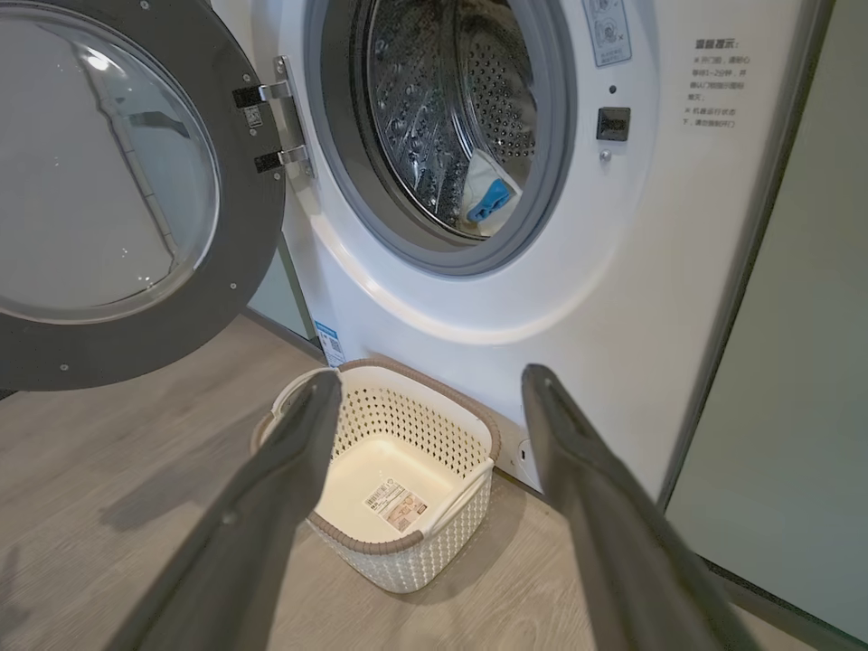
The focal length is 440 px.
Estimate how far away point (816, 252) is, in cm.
24.5
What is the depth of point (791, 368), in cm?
28.6
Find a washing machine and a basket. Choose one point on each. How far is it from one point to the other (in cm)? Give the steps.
Washing machine: at (580, 297), depth ≈ 37.2 cm
Basket: at (417, 566), depth ≈ 43.3 cm
Gap in the image plane ≈ 29.5 cm
Depth gap = 43.3 − 37.2 = 6.1 cm
Distance = √(gap in the image plane² + depth gap²) = √(29.5² + 6.1²) = 30.1 cm
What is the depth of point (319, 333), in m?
0.78
